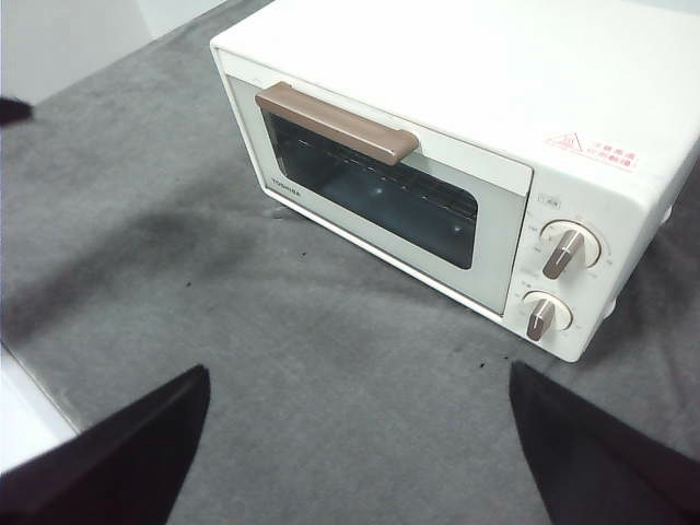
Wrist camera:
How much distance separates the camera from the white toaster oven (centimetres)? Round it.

Around 29 centimeters.

